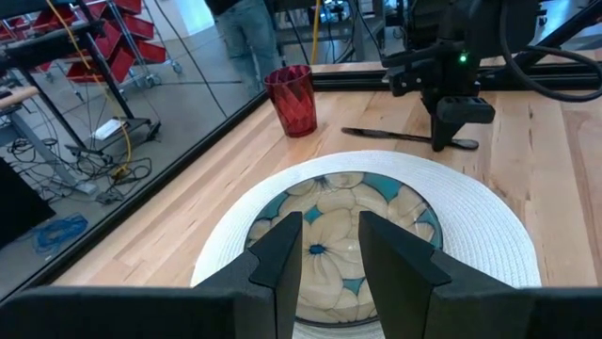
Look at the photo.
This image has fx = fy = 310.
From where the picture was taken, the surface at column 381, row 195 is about thirty-eight centimetres away.
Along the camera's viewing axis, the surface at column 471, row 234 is thirty-three centimetres out.
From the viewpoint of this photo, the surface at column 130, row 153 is two hundred sixty-eight centimetres away.
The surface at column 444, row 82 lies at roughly thirty-nine centimetres from the camera.
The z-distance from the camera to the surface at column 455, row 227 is thirty-four centimetres.
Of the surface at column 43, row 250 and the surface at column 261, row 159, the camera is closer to the surface at column 261, row 159.
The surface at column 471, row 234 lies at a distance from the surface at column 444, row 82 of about nineteen centimetres.
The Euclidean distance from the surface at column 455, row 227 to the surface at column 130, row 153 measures two hundred ninety centimetres.
